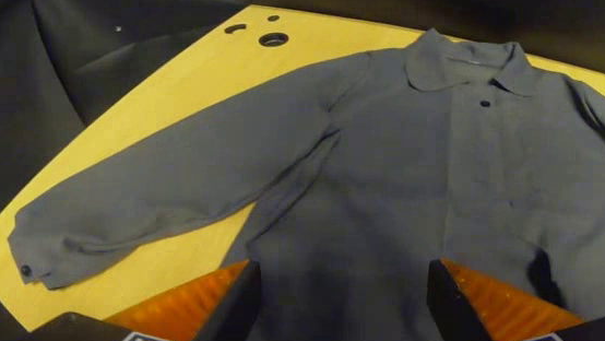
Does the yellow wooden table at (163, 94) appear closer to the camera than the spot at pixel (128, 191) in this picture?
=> No
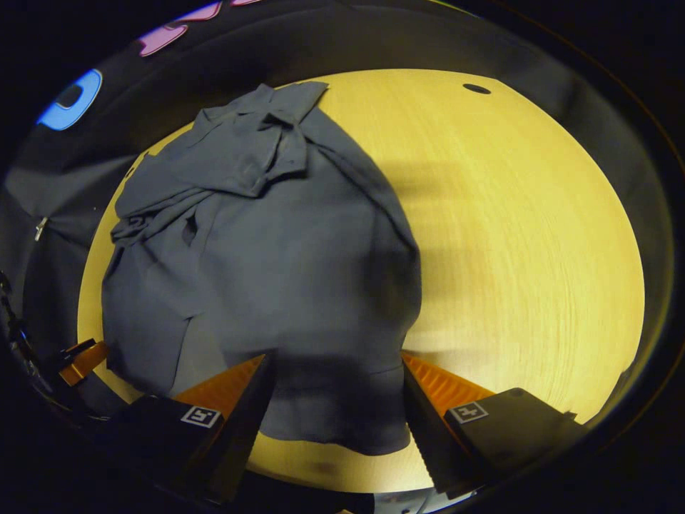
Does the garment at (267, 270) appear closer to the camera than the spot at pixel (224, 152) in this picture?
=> Yes
